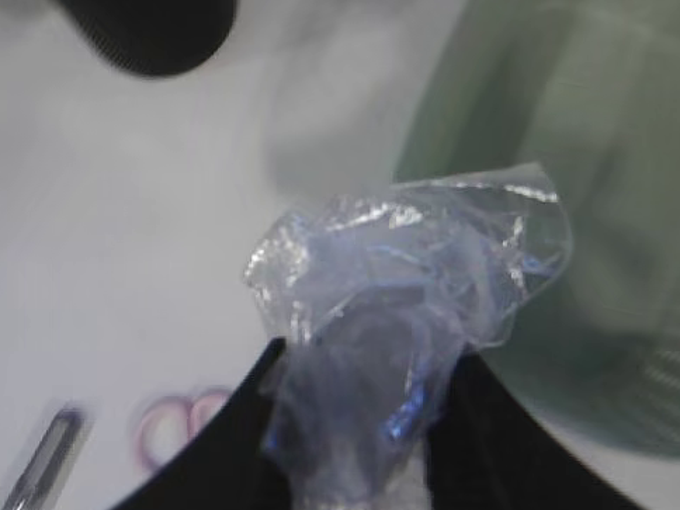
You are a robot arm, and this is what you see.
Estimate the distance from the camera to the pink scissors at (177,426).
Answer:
Estimated at 32.4 cm.
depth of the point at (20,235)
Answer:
I'd estimate 33.9 cm.
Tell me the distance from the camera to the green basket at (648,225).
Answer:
31.9 cm or so.
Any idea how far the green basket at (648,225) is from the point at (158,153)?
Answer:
Close to 23.8 cm.
